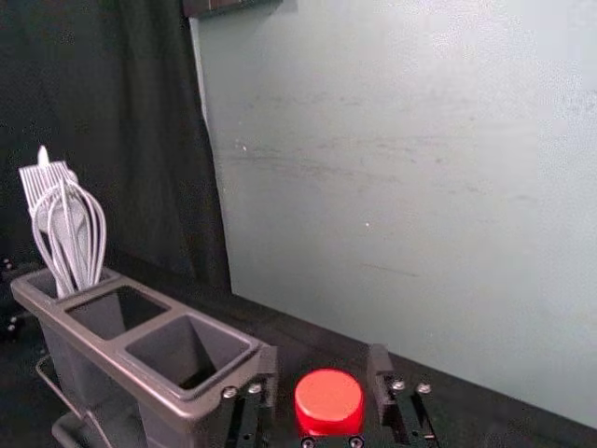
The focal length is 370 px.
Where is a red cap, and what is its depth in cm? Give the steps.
Position in the image: (328, 401)
Opposite edges: (294, 405), (364, 400)
Apparent size = √((364 − 294)² + (405 − 400)²) = 70 px
Physical size ≈ 3.0 cm
Distance = focal length × physical size ÷ apparent size = 370 × 3.0 ÷ 70 = 15.9 cm
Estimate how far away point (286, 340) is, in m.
0.465
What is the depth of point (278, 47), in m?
0.741
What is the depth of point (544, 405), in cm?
63.9
